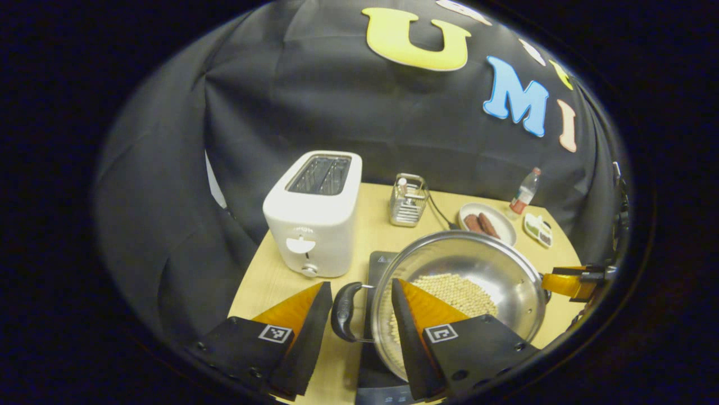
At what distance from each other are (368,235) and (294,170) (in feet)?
0.768

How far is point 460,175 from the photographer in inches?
22.50

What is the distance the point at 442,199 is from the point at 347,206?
45.1 centimetres

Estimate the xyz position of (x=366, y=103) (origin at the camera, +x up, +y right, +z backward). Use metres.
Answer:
(0.318, 0.019, -0.425)

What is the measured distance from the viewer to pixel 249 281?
272 millimetres

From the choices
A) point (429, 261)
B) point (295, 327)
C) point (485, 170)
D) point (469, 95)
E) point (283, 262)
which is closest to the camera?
point (295, 327)

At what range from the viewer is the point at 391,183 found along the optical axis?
0.612m

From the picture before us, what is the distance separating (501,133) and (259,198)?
0.969m

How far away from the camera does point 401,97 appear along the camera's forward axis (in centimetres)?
40.9

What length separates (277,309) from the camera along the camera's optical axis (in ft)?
0.294

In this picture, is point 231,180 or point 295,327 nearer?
point 295,327

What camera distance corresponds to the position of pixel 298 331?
69 mm

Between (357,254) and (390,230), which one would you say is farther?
(390,230)

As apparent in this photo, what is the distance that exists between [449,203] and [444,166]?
0.468 ft

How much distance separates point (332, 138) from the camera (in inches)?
19.71

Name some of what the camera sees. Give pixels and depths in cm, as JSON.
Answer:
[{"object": "steel pot", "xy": [477, 259], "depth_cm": 21.5}, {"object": "white toaster", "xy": [312, 216], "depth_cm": 21.5}, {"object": "black induction cooktop", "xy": [382, 263], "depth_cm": 29.4}]

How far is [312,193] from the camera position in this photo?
0.845 ft

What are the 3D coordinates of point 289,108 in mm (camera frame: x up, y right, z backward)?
(318, -204, -425)
